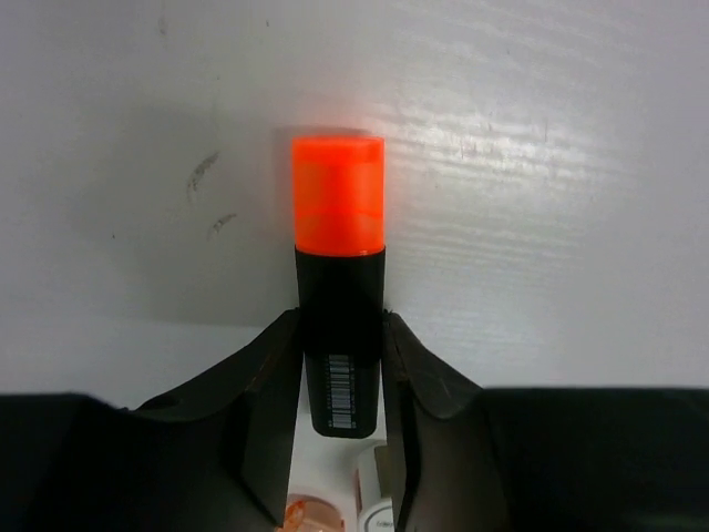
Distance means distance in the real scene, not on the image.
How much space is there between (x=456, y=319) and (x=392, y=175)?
5.7 centimetres

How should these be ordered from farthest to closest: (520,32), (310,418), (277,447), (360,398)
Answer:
(310,418) → (360,398) → (520,32) → (277,447)

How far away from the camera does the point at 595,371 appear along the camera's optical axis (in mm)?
169

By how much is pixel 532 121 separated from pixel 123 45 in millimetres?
117

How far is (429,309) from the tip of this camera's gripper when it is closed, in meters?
0.032

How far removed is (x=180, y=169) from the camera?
0.127 metres

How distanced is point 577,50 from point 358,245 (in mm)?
85

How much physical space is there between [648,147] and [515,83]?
5.0 centimetres

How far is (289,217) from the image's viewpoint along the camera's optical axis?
0.445ft

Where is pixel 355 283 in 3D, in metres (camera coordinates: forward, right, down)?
(0.127, -0.001, 0.005)

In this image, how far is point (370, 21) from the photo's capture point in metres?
0.117

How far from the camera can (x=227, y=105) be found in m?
0.122

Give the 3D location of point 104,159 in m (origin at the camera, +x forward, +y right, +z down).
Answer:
(0.124, -0.073, -0.031)

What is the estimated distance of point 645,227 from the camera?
0.147m

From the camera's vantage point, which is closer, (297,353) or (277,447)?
(277,447)

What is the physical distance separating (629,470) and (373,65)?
4.56 inches

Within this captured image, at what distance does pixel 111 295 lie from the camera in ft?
0.459

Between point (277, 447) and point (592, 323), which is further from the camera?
point (592, 323)

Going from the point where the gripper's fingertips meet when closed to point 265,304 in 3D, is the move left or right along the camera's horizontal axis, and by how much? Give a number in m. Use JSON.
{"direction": "left", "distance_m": 0.025}

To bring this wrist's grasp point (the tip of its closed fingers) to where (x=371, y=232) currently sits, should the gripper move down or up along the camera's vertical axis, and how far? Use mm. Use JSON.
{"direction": "up", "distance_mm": 28}

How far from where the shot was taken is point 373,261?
12.8 cm

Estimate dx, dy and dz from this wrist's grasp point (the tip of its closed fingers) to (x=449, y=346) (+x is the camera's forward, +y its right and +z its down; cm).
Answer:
(0.9, 4.0, 1.1)

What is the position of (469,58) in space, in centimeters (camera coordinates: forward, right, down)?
(12.2, 3.1, -5.9)

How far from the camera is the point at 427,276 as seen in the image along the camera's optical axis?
0.147m

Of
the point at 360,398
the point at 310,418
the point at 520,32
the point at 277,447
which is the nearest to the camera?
the point at 277,447

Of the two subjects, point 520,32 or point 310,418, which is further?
point 310,418

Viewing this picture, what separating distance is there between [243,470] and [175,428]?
0.028 m
